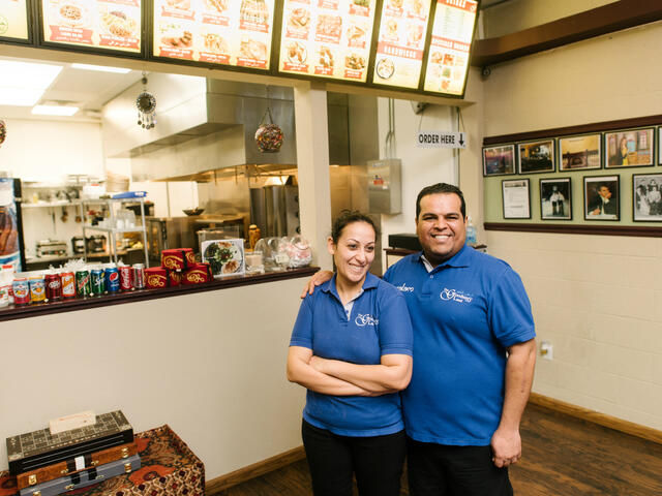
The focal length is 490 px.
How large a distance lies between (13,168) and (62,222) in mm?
1182

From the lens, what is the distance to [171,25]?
100 inches

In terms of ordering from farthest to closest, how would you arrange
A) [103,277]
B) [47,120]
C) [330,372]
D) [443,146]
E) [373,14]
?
[47,120] → [443,146] → [373,14] → [103,277] → [330,372]

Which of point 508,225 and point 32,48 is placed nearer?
point 32,48

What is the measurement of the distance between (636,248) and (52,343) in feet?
12.1

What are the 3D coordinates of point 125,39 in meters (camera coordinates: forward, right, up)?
(2.45, -1.02, 1.04)

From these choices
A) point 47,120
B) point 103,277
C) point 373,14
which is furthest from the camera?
point 47,120

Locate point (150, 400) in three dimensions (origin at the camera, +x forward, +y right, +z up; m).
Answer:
(2.71, -1.00, -0.84)

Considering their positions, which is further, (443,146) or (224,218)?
(224,218)

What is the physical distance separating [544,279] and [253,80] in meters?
2.75

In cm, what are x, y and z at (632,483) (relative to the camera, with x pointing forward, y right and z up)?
(291, 179, -139)

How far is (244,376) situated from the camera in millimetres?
3049

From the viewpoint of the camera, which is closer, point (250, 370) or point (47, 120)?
point (250, 370)

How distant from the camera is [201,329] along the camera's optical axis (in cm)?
288

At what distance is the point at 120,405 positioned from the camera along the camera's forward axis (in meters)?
2.62

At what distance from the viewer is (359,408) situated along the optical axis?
1666 millimetres

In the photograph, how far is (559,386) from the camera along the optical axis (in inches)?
156

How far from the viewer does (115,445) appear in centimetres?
217

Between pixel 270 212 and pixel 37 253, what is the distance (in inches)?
180

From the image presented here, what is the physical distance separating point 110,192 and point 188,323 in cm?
572

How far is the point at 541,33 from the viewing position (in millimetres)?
3611

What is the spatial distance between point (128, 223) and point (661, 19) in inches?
207

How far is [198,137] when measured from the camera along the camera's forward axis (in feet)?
21.3
